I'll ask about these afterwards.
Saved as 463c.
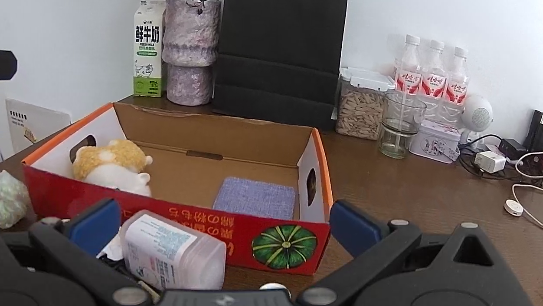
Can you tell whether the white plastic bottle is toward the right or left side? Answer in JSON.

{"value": "left"}

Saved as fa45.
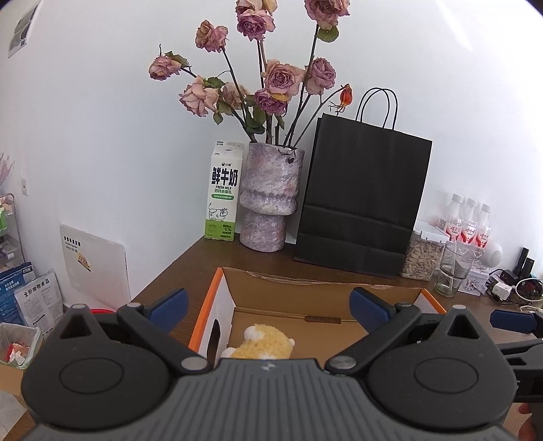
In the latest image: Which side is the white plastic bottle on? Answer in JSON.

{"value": "right"}

